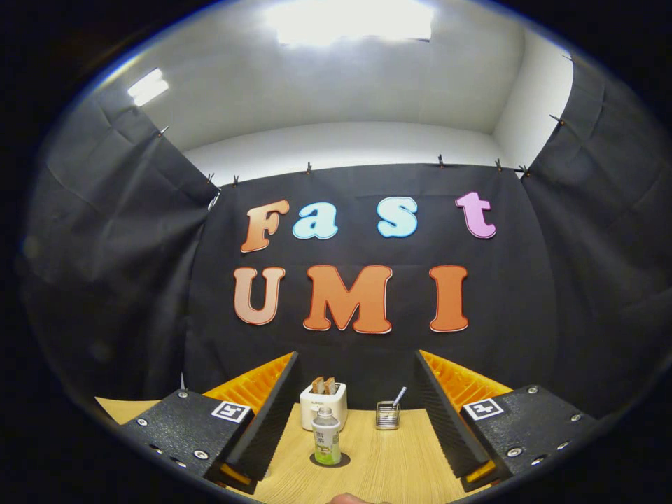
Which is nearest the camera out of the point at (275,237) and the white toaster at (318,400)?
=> white toaster at (318,400)
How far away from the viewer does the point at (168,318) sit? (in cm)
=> 92.1
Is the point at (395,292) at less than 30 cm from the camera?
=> no
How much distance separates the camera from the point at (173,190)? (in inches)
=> 44.2
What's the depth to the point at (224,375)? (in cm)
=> 87.2
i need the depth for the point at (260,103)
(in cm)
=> 188.8
